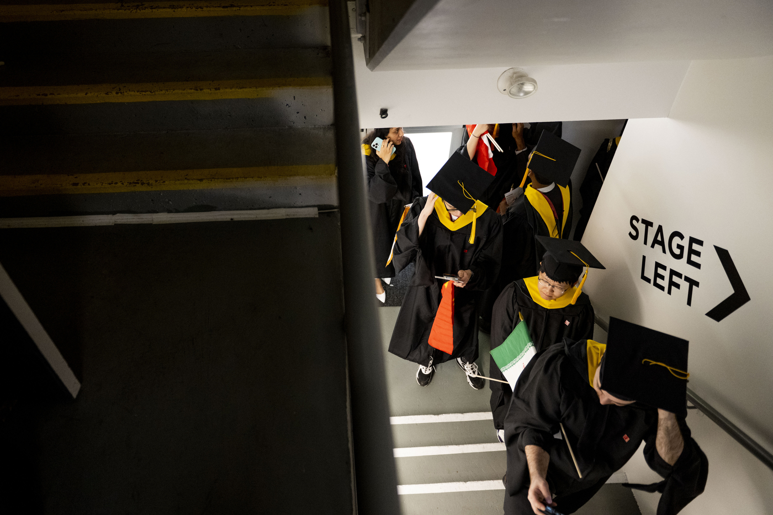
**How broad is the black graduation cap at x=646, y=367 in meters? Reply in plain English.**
For the black graduation cap at x=646, y=367, the width is 0.24m.

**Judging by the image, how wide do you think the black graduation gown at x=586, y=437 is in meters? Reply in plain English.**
The black graduation gown at x=586, y=437 measures 0.73m across.

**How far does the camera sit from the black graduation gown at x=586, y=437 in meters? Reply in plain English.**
The z-distance from the camera to the black graduation gown at x=586, y=437 is 1.63m.

